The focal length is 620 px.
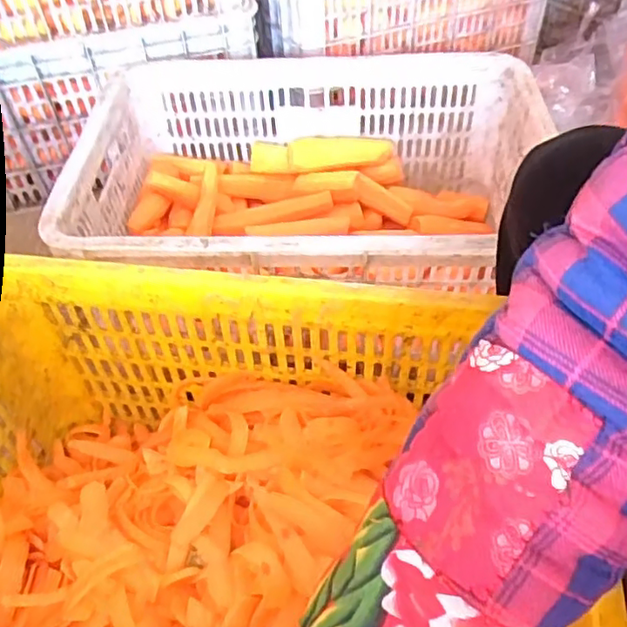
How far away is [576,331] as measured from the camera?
0.745ft

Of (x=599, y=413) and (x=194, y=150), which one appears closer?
(x=599, y=413)

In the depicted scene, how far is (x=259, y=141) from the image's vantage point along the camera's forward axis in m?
0.87

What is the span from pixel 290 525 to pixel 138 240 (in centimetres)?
29.6

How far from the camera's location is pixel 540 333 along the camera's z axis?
0.23m

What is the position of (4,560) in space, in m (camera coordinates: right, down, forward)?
(-0.267, 0.213, 0.532)

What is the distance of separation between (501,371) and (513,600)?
8.3 cm

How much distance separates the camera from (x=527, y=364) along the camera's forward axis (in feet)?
0.77

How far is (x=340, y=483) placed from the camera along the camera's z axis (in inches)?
18.12

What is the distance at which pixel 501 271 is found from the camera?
502 millimetres

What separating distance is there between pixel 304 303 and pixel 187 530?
200 millimetres

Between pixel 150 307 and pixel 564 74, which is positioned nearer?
pixel 150 307

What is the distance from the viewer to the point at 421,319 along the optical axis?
0.51 m

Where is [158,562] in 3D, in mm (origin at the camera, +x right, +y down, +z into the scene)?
(-121, 194, 480)

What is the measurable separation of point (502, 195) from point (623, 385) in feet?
2.13

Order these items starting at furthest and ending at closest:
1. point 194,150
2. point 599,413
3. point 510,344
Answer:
1. point 194,150
2. point 510,344
3. point 599,413

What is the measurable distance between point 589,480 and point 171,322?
1.346 ft

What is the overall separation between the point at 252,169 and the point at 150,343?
37.3cm

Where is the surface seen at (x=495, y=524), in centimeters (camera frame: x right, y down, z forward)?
(6.6, 7.7, 22.4)

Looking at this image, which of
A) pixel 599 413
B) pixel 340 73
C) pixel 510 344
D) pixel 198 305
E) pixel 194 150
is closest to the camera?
pixel 599 413

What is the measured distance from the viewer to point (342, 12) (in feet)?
3.28

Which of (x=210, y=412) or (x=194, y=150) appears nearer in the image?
(x=210, y=412)

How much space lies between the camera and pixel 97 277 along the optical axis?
0.53m
